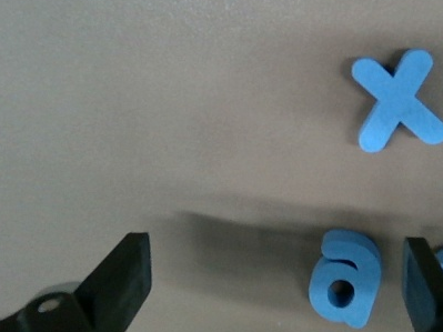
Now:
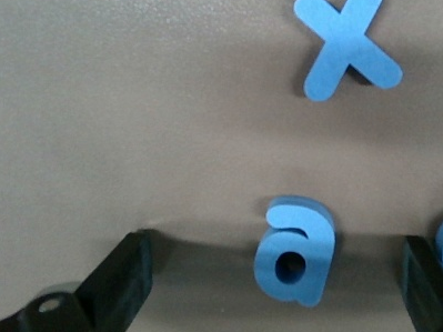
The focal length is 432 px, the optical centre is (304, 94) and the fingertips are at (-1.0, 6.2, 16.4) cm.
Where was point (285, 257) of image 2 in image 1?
[336, 284]
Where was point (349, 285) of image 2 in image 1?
[391, 311]
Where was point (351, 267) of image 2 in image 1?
[393, 296]
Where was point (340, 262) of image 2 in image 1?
[384, 292]
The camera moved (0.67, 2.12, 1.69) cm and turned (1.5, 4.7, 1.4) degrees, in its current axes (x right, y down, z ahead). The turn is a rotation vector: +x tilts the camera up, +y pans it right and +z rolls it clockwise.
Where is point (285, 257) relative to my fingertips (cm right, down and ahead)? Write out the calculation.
In image 1: (336, 284)
Lens distortion: small
Without the rotation = (336, 284) rotated by (-1.5, -4.7, -1.4) degrees = (305, 297)
Shift in y = 297 - 257 = 40 px
Pixels from centre = 297 - 94 = 203 px
Depth = (focal length · move down - pixels from centre · move ahead) / shift = (432 · 2.12 - 203 · 1.69) / 40 = (915.84 - 343.07) / 40 = 572.77 / 40 = 14.3 cm
Right of the camera = (x - centre x) · depth / focal length = (285 - 304) · 14.3 / 432 = -0.6 cm
Down from the camera = (y - centre y) · depth / focal length = (257 - 94) · 14.3 / 432 = 5.4 cm
From the fingertips = (right, down, depth) - fingertips = (-0.6, 5.4, 14.3) - (-1.0, 6.2, 16.4) = (0.4, -0.8, -2.1) cm
If I closed now, would that point be between the fingertips? yes
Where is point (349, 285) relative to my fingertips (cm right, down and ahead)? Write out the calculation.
In image 1: (391, 311)
Lens distortion: small
Without the rotation = (391, 311) rotated by (-1.5, -4.7, -1.4) degrees = (361, 321)
Shift in y = 321 - 285 = 36 px
Pixels from centre = 321 - 94 = 227 px
Depth = (focal length · move down - pixels from centre · move ahead) / shift = (432 · 2.12 - 227 · 1.69) / 36 = (915.84 - 383.63) / 36 = 532.21 / 36 = 14.8 cm
Right of the camera = (x - centre x) · depth / focal length = (349 - 304) · 14.8 / 432 = 1.5 cm
Down from the camera = (y - centre y) · depth / focal length = (285 - 94) · 14.8 / 432 = 6.5 cm
From the fingertips = (right, down, depth) - fingertips = (1.5, 6.5, 14.8) - (-1.0, 6.2, 16.4) = (2.5, 0.3, -1.6) cm
If I closed now, would that point be between the fingertips? maybe
